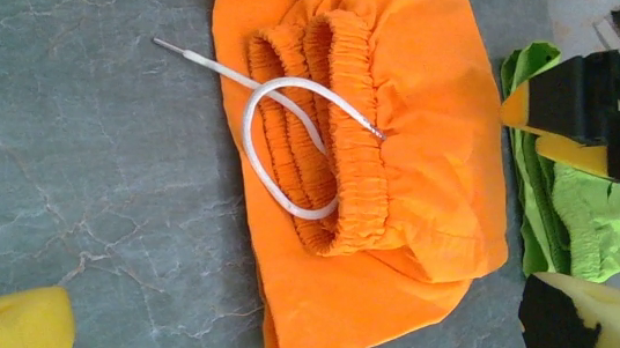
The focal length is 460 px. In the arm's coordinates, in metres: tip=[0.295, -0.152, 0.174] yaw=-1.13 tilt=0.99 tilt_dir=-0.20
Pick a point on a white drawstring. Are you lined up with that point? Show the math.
White drawstring: pixel (261, 90)
Spot straight below the gripper: (67, 279)
Gap right in the image ≈ 0.084 m
Gap up in the image ≈ 0.103 m
Image right, in the arm's axes = (cos(yaw), sin(yaw)) = (cos(-1.13), sin(-1.13)) = (0.427, -0.904)
Image up, in the arm's axes = (-sin(yaw), cos(yaw)) = (0.904, 0.427)
Move = gap right × image right + gap up × image up = 0.084 × (0.427, -0.904) + 0.103 × (0.904, 0.427) = (0.129, -0.032) m
Goal = tip + move = (0.295, -0.152) + (0.129, -0.032) = (0.424, -0.184) m
Distance to move = √(0.129² + (-0.032)²) = 0.133 m
Lined up (within 0.02 m)? 0.133 ≥ 0.02, so no
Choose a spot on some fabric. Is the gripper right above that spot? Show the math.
Fabric: pixel (430, 168)
Spot straight below the gripper: (67, 279)
Gap right in the image ≈ 0.204 m
Gap up in the image ≈ 0.066 m
Image right, in the arm's axes = (cos(yaw), sin(yaw)) = (cos(-1.13), sin(-1.13)) = (0.427, -0.904)
Image up, in the arm's axes = (-sin(yaw), cos(yaw)) = (0.904, 0.427)
Move = gap right × image right + gap up × image up = 0.204 × (0.427, -0.904) + 0.066 × (0.904, 0.427) = (0.147, -0.156) m
Goal = tip + move = (0.295, -0.152) + (0.147, -0.156) = (0.442, -0.308) m
Distance to move = √(0.147² + (-0.156)²) = 0.214 m
Lined up (within 0.02 m)? 0.214 ≥ 0.02, so no
